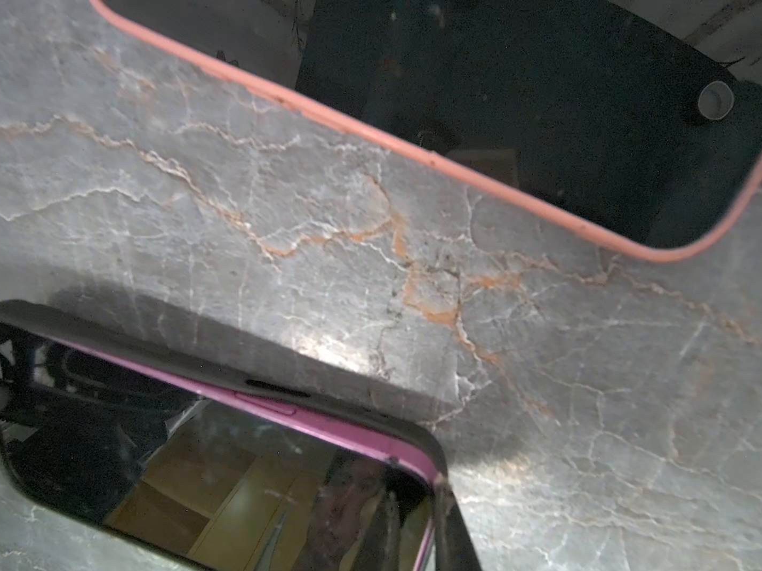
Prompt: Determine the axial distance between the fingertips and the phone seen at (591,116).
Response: 0.7 inches

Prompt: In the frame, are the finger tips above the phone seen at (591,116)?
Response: no

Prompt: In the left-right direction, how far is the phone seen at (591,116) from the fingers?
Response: 1.4 inches right

